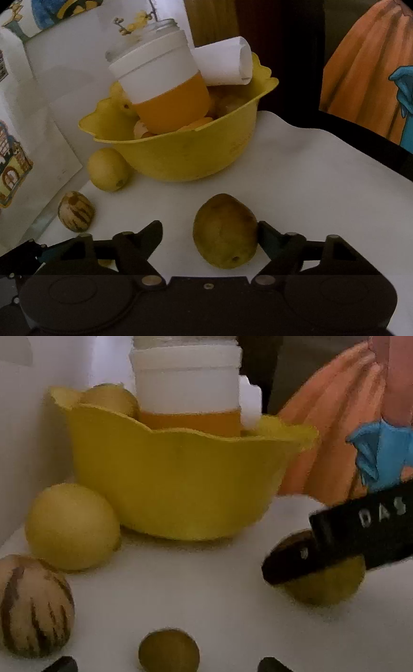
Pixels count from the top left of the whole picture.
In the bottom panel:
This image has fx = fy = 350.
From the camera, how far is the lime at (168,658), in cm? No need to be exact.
approx. 14 cm
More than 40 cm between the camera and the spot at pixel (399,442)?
yes
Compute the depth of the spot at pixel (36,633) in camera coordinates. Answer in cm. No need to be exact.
approx. 13 cm
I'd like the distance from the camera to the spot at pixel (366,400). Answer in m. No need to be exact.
approx. 0.58 m
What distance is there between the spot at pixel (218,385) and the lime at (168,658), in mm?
approx. 183 mm
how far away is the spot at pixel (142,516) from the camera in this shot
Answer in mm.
approx. 243 mm
